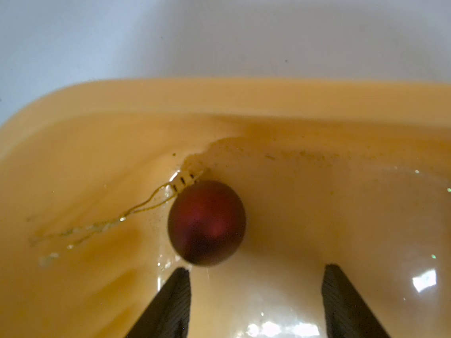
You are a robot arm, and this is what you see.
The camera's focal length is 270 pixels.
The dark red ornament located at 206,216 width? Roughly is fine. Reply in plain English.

About 0.03 m.

